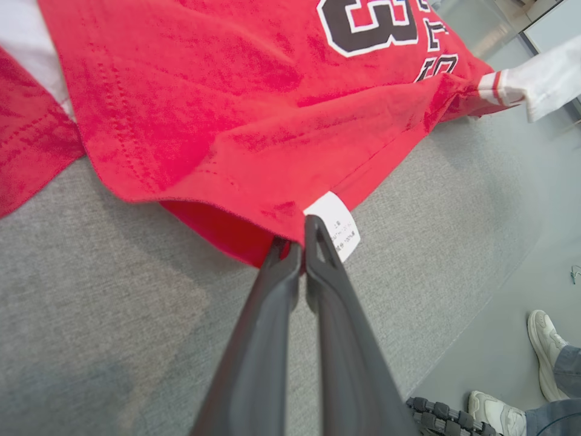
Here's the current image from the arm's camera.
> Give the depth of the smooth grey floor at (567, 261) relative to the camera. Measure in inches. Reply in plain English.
51.3 in, roughly.
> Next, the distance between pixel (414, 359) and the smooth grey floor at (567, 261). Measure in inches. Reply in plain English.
Around 63.9 in, point to point.
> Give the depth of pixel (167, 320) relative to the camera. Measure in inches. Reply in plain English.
Somewhere near 4.5 in.
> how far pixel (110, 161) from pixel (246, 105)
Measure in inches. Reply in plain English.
Approximately 2.6 in.
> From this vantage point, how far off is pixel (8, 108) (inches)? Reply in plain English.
3.6 in or so.
